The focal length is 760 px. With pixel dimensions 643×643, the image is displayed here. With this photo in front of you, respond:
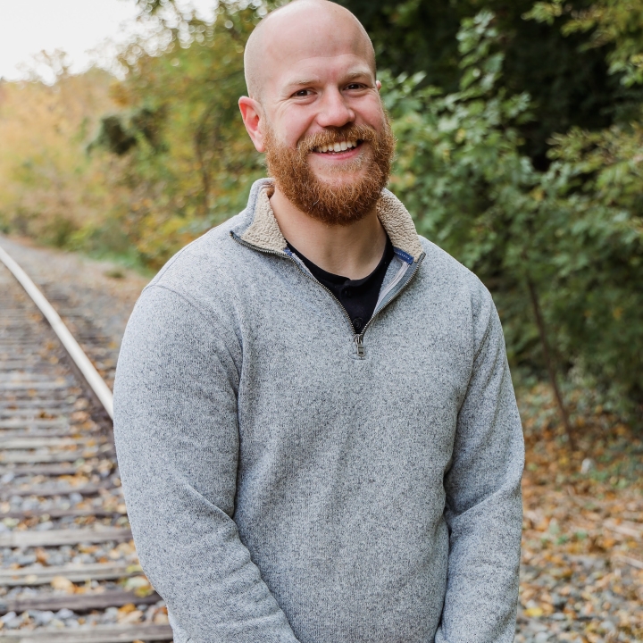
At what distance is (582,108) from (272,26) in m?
7.69

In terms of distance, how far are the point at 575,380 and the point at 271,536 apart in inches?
295

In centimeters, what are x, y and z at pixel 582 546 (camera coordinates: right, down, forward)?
(168, 145, 490)

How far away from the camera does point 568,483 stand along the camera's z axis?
658 centimetres

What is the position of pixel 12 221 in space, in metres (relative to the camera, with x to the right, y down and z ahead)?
(-12.70, -4.14, 31.34)

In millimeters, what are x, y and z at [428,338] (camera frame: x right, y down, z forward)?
(241, 37, 1717)

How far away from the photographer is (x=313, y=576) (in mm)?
1594

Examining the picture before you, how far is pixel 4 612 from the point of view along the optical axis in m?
3.48

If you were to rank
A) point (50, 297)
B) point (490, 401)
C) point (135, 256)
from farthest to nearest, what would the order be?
1. point (135, 256)
2. point (50, 297)
3. point (490, 401)

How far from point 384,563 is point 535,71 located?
810cm

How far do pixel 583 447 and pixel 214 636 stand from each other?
257 inches

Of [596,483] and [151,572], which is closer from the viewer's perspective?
[151,572]

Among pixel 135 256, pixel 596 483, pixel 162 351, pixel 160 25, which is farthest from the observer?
pixel 135 256

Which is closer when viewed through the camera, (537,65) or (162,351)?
(162,351)

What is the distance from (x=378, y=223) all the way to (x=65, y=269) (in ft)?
51.8

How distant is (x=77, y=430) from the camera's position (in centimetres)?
579

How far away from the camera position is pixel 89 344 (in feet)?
26.4

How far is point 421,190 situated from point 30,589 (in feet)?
11.5

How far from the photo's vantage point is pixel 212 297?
1.56 metres

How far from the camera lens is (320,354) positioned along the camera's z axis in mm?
1608

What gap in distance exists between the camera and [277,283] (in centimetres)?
165

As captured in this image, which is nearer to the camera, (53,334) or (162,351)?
(162,351)

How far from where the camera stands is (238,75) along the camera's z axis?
681 cm
